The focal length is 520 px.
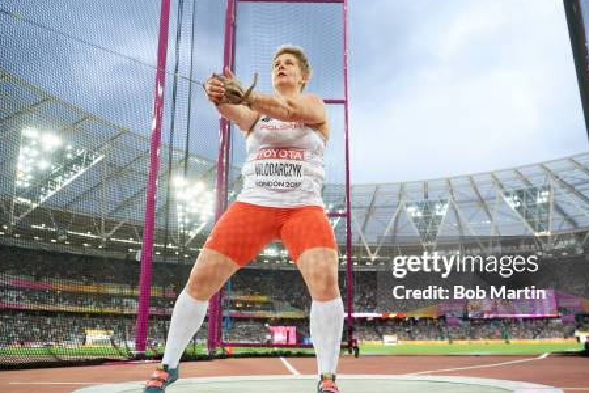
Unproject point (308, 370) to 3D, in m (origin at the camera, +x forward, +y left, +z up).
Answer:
(6.55, -0.17, -2.16)

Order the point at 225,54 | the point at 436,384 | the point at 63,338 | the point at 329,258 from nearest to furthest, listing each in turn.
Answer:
the point at 329,258 < the point at 436,384 < the point at 225,54 < the point at 63,338

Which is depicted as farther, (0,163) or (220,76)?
(0,163)

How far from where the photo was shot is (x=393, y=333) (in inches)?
1474

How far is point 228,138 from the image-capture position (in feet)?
28.9

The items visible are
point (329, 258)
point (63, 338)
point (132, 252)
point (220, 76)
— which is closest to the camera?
point (220, 76)

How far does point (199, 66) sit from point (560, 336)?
34498 millimetres

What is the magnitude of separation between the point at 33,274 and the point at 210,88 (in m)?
17.3

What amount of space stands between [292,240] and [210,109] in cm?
637

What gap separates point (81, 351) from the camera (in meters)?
10.9

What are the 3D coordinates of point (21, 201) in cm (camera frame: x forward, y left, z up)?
(909, 470, -7)

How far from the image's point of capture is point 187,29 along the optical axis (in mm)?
7949

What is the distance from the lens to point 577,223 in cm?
3668

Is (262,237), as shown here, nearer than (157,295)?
Yes

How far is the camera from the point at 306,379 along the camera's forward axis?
4.44 m

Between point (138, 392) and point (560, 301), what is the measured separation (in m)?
37.5

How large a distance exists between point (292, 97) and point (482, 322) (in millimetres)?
36198

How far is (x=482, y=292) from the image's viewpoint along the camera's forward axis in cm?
3202

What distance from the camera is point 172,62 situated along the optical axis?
7737 mm

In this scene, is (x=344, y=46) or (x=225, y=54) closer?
(x=225, y=54)

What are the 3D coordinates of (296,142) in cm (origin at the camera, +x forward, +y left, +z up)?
(296, -1, 31)

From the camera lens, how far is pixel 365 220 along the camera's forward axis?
4235cm

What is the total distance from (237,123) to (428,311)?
119 ft
